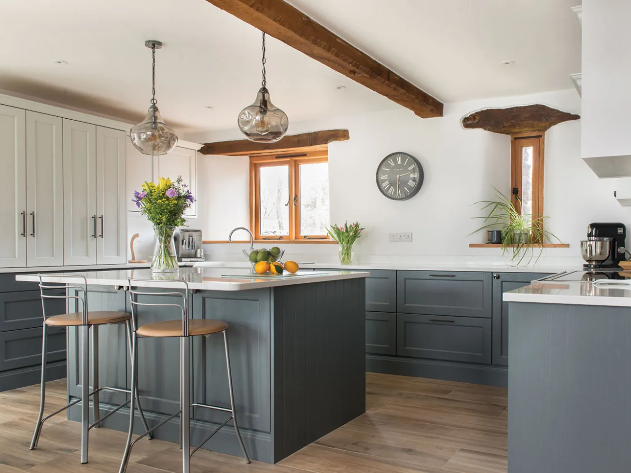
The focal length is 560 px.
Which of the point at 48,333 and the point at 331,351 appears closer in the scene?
the point at 331,351

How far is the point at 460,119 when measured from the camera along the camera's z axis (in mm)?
5066

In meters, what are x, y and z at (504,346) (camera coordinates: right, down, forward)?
(1.49, 0.87, 4.41)

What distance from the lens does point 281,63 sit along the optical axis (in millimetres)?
4069

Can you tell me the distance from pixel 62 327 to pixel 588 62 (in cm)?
423

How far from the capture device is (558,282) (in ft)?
8.78

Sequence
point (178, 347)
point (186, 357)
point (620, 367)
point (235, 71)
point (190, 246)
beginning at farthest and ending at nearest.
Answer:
point (190, 246), point (235, 71), point (178, 347), point (186, 357), point (620, 367)

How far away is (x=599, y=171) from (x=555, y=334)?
51.5 inches

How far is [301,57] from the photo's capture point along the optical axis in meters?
3.92

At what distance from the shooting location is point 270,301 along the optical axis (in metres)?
2.78

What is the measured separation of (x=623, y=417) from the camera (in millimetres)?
1874

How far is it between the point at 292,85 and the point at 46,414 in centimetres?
302

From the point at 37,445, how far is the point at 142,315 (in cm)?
86

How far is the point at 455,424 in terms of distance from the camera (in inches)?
133

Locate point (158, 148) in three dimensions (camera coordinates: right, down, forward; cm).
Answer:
(-103, -58, 373)

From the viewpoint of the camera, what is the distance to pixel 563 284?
2.50 meters

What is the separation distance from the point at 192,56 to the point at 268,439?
2.61 metres

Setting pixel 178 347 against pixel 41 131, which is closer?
pixel 178 347

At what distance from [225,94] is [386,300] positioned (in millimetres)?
2274

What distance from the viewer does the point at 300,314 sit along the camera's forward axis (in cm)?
296

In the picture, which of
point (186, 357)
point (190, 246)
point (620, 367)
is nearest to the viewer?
point (620, 367)

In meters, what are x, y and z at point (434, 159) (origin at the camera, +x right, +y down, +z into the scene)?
(1.10, -0.72, 5.18)

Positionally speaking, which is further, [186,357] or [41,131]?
[41,131]
